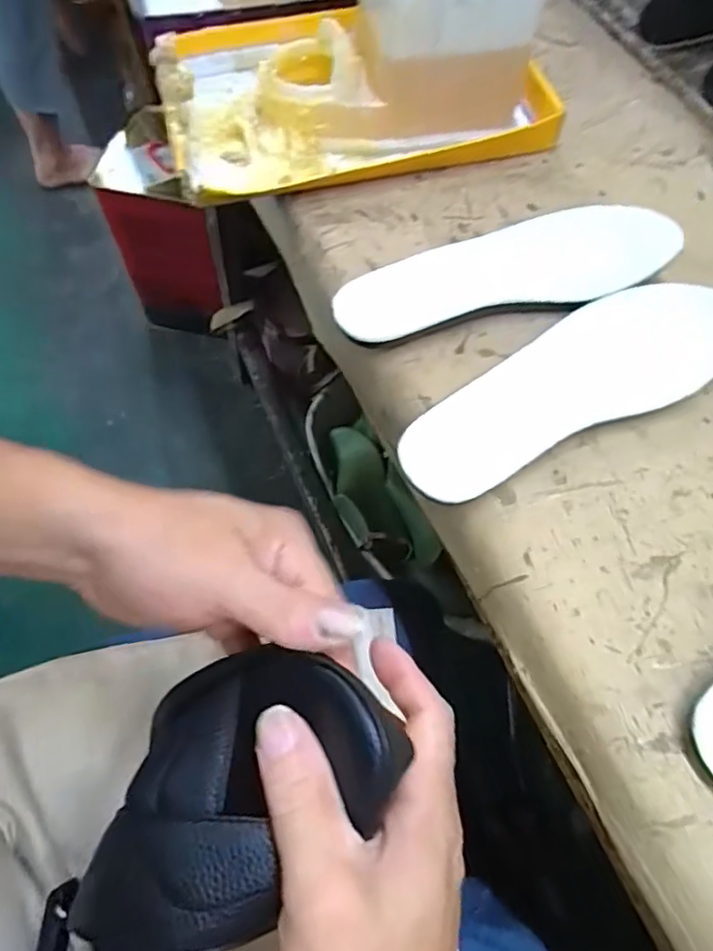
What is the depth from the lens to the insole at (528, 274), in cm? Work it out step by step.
Opposite edges: (333, 318), (683, 232)
Physical span across the line of sight: about 25.7 cm
Apparent span = sqrt((683 - 333)^2 + (318 - 232)^2) = 360 px
Focal length: about 580 px
Depth = focal length * physical span / apparent span = 580 * 25.7 / 360 = 41.4 cm
